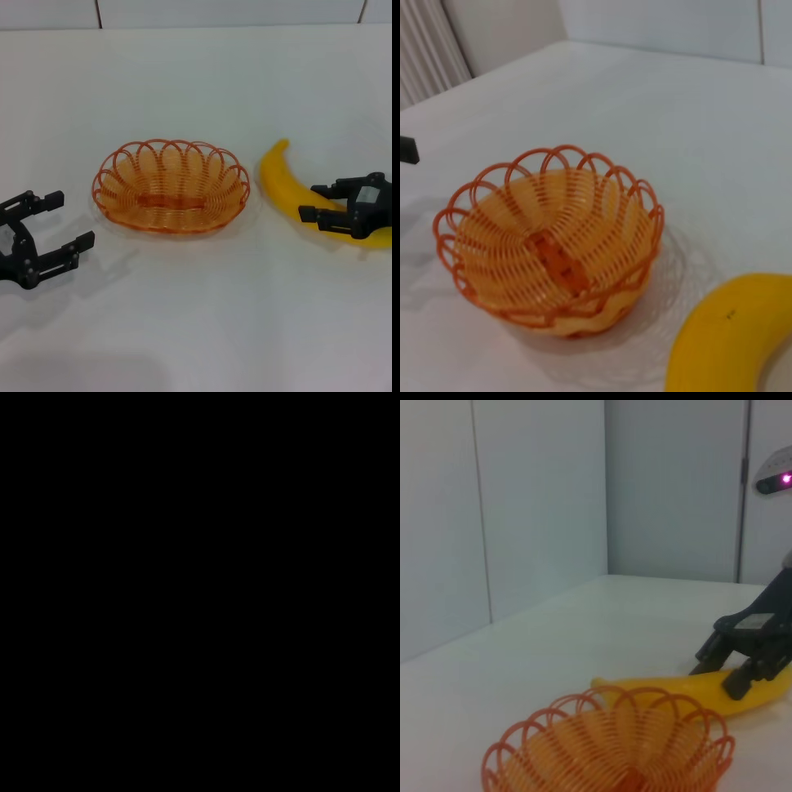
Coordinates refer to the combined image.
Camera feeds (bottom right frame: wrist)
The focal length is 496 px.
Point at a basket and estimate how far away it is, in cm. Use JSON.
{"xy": [613, 747], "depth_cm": 36.5}
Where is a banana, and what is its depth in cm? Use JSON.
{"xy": [703, 687], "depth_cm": 42.5}
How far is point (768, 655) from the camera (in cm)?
41.7
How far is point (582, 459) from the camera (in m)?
0.920
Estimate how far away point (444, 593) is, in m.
0.660
